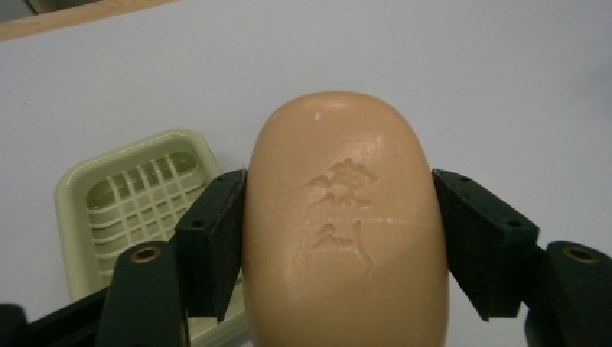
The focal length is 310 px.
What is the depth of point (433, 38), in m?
0.306
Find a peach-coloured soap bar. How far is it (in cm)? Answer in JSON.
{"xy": [345, 269], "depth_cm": 7.1}
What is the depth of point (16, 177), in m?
0.208
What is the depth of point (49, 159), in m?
0.217
